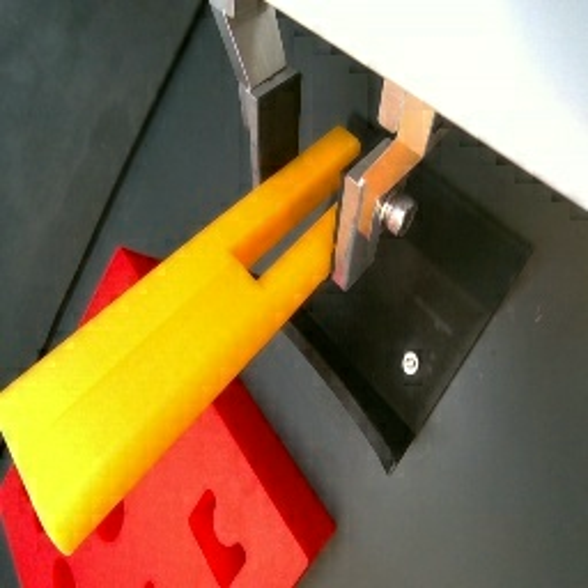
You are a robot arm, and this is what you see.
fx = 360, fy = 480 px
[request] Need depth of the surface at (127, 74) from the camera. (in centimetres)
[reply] 34.3 centimetres
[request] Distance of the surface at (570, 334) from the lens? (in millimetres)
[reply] 198 millimetres
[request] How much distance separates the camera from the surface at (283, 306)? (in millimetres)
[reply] 131 millimetres
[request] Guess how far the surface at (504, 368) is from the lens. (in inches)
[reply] 8.3 inches
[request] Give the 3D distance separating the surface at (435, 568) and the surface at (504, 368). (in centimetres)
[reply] 10.0 centimetres
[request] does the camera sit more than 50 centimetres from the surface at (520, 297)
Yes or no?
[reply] no
